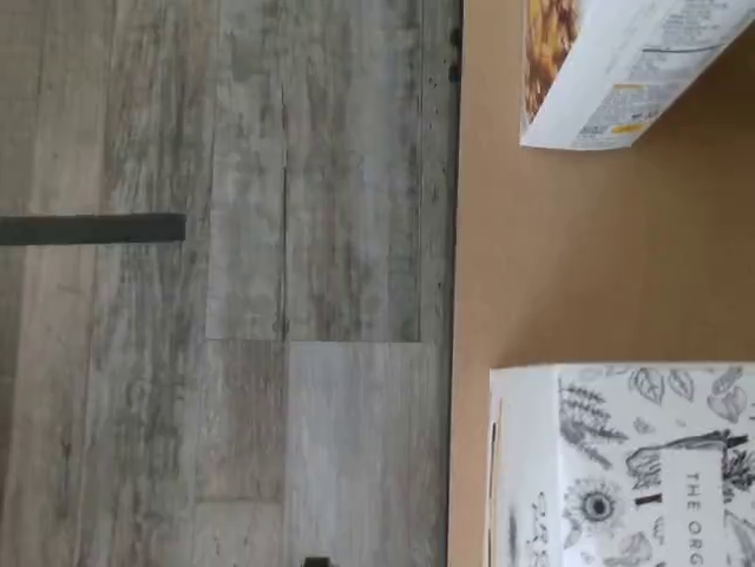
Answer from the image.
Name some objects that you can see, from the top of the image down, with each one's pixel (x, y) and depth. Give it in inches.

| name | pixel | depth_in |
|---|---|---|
| white food box | [597, 75] | 11.0 |
| white floral print box | [624, 464] | 7.0 |

